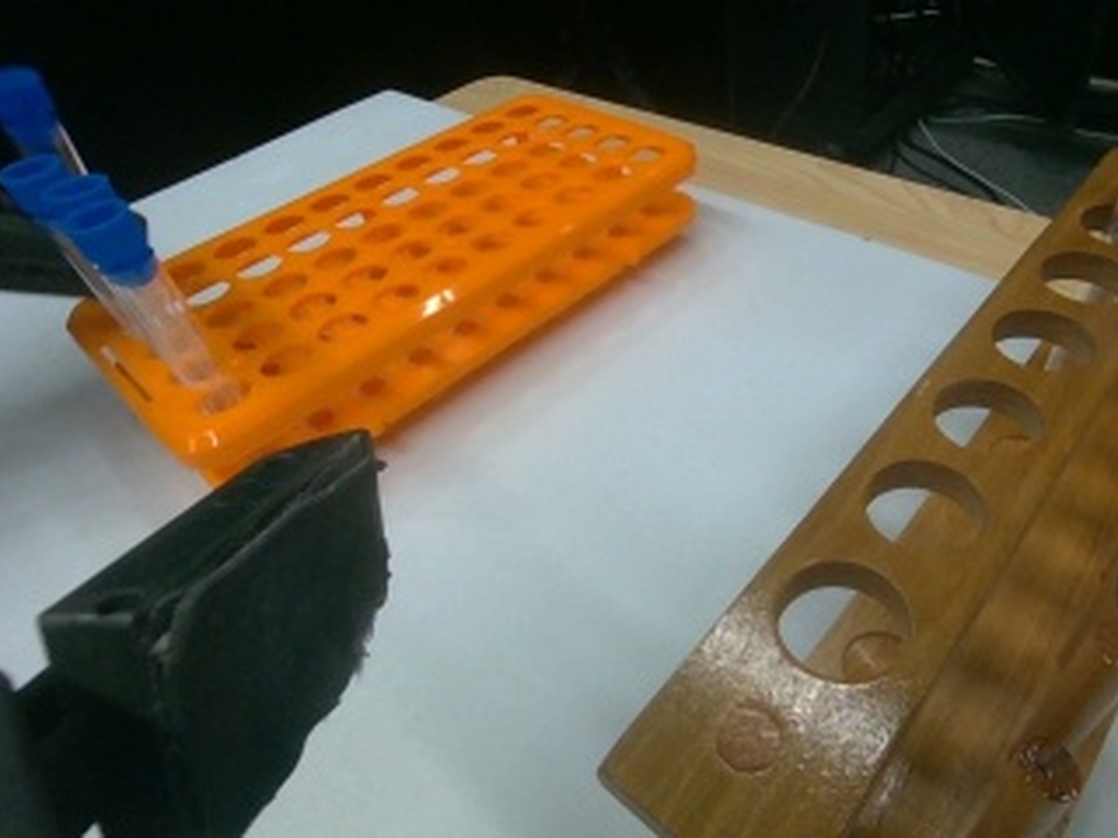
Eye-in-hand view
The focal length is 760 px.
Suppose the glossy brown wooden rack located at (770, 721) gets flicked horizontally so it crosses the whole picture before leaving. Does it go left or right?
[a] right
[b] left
[b] left

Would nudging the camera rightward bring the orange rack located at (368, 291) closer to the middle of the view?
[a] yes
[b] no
[b] no

